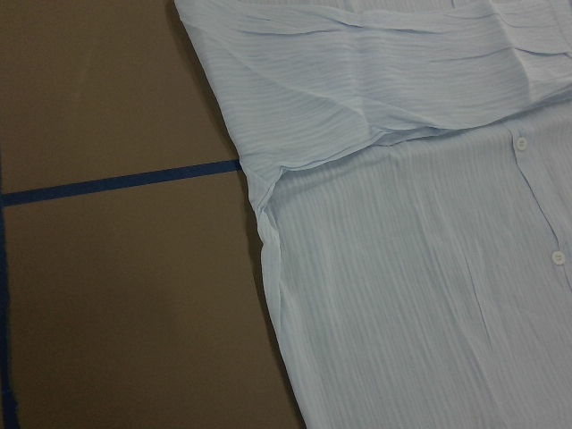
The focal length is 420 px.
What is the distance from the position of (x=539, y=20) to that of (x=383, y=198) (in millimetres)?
280

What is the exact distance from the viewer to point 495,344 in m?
0.336

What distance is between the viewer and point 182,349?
30.2 centimetres

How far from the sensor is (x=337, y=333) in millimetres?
321

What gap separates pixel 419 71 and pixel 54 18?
1.079 feet

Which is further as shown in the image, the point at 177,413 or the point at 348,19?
the point at 348,19

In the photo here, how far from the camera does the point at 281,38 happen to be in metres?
0.383

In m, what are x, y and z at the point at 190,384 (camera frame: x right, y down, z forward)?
(-0.068, 0.120, 0.296)

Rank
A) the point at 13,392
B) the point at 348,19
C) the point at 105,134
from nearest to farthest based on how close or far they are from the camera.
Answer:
the point at 13,392 < the point at 105,134 < the point at 348,19

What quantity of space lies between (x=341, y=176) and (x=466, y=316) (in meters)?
0.154

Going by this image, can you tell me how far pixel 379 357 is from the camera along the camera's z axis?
32.1 cm

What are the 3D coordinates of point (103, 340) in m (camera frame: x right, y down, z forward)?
(-0.130, 0.088, 0.295)

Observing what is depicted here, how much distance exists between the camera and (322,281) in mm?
329

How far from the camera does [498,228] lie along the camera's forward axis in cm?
36.5

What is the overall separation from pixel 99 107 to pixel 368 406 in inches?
12.43

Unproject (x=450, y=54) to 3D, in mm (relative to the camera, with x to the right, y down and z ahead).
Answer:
(162, -160, 408)

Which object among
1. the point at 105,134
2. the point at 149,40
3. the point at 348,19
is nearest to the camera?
the point at 105,134

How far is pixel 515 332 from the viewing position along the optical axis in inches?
13.45

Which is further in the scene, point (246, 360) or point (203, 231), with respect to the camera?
point (203, 231)

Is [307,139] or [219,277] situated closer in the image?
[219,277]

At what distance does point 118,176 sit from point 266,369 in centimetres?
18.7

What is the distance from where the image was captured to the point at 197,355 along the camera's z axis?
30.2cm

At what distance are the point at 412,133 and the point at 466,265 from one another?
0.126 meters
